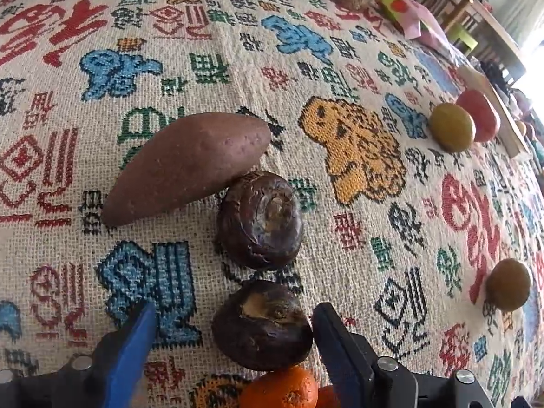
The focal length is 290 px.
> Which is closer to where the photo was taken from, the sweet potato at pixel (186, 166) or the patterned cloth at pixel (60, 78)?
the sweet potato
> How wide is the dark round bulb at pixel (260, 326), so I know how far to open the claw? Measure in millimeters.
38 mm
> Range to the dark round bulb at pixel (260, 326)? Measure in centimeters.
10.4 cm
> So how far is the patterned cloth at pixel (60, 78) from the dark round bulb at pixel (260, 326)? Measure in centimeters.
19.8 cm
